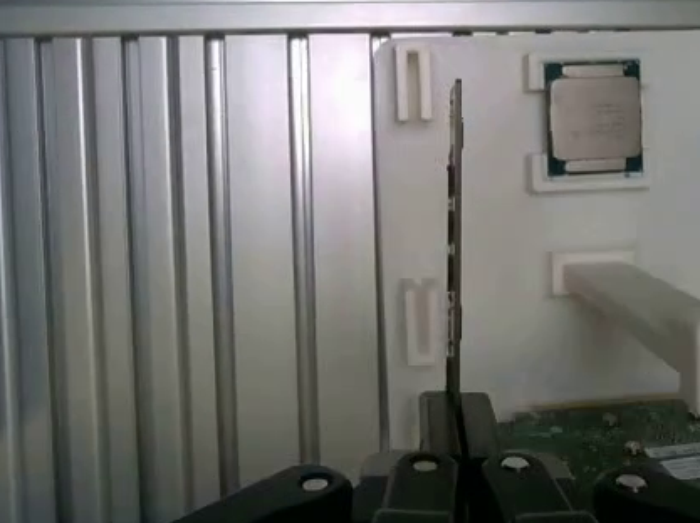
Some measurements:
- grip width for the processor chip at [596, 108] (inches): 1.7
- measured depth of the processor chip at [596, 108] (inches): 12.0
